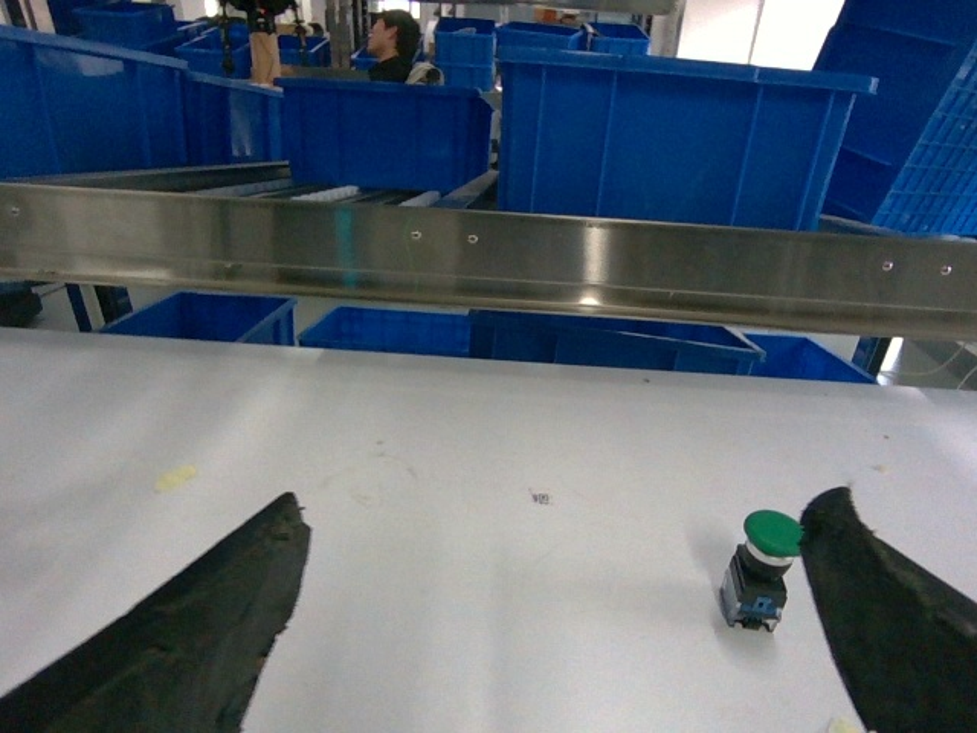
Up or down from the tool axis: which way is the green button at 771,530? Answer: down
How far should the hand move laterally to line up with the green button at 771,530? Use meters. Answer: 0.156 right
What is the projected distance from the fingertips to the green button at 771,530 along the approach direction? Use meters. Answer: 0.195
